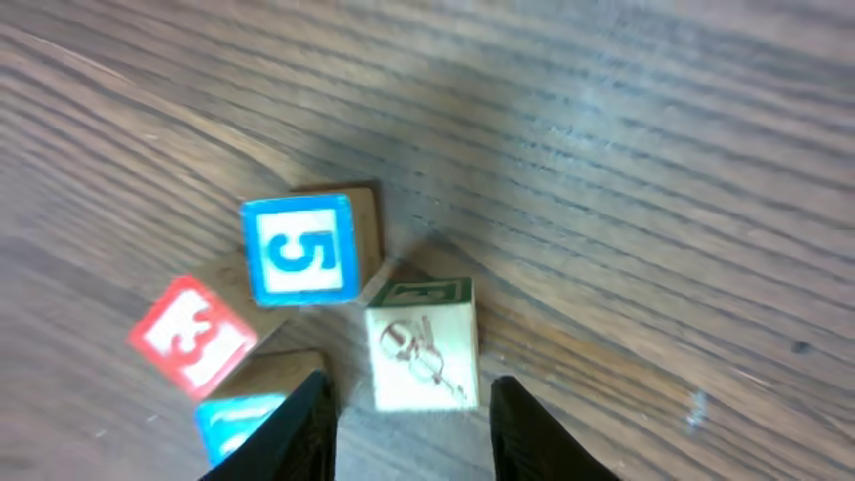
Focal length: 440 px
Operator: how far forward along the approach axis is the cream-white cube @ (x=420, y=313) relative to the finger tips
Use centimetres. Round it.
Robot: 3 cm
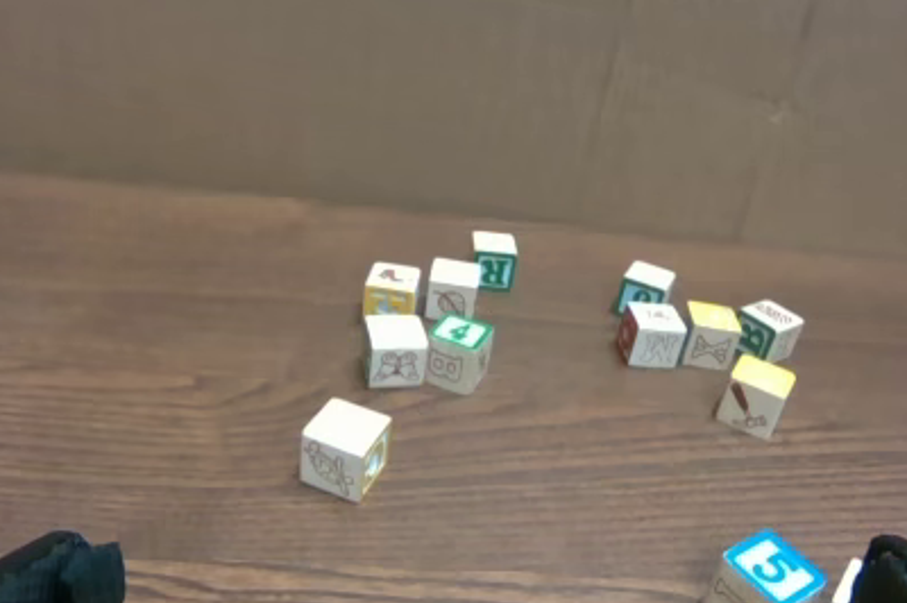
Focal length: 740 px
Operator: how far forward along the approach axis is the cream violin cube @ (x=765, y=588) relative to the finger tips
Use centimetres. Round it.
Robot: 13 cm
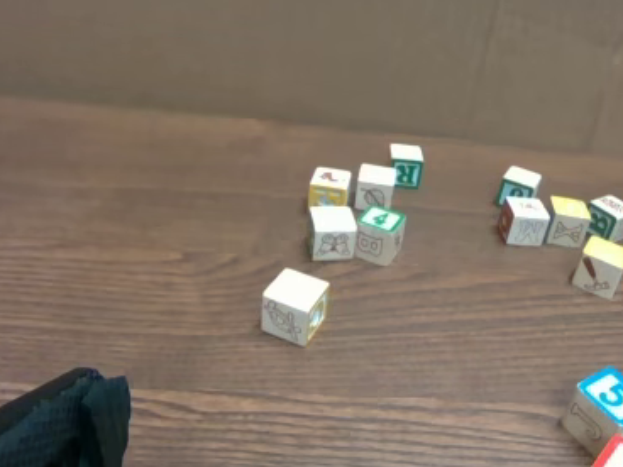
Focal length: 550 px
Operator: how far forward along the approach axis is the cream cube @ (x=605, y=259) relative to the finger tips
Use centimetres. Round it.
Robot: 27 cm
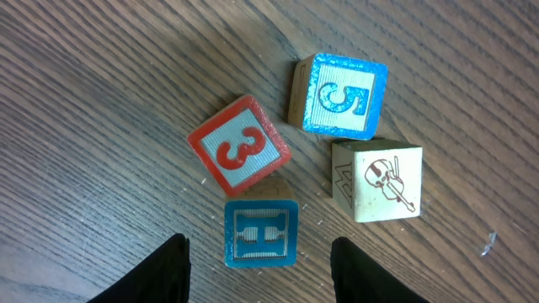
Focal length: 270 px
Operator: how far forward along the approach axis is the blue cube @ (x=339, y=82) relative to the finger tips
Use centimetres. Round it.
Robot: 3 cm
